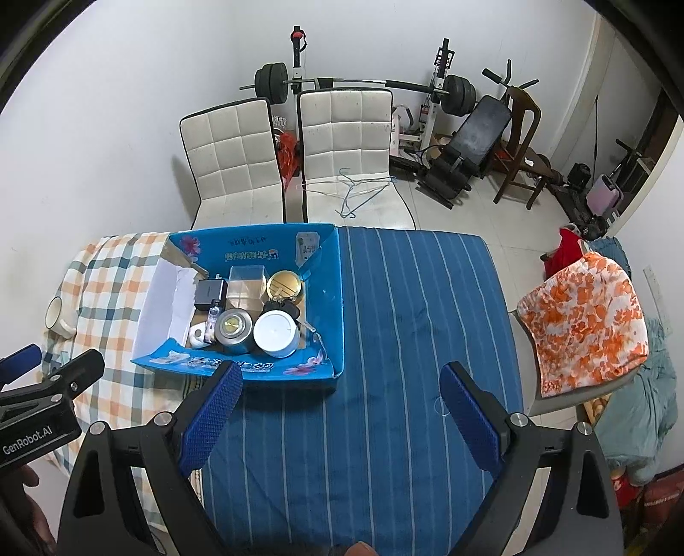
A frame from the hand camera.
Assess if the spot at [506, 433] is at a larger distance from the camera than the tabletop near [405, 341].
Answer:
No.
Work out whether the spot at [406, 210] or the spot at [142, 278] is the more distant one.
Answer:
The spot at [406, 210] is further.
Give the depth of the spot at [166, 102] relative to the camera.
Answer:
It's 0.761 meters away.
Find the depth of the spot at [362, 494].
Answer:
I'd say 0.321 meters.
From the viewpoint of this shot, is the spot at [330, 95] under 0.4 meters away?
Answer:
No.
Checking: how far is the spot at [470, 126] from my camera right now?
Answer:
1.386 meters, roughly.
